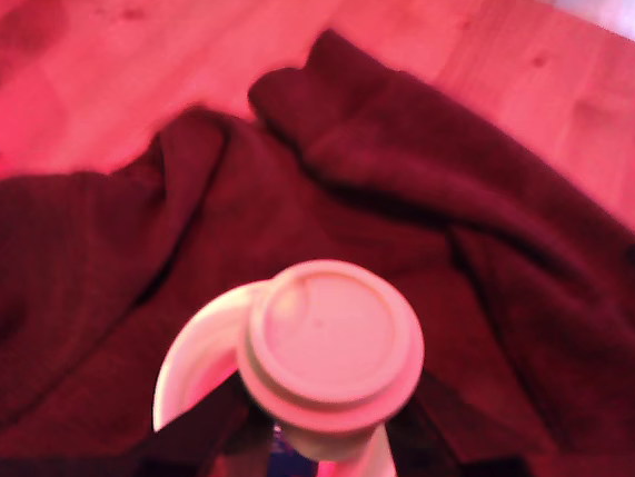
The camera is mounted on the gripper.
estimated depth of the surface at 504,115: 34.9 cm
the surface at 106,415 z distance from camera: 21.7 cm
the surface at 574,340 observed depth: 25.3 cm
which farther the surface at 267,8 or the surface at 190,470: the surface at 267,8
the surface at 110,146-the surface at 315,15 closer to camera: the surface at 110,146
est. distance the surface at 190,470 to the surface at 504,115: 33.6 cm
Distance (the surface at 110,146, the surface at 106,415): 16.1 cm
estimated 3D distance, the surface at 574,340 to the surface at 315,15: 28.4 cm
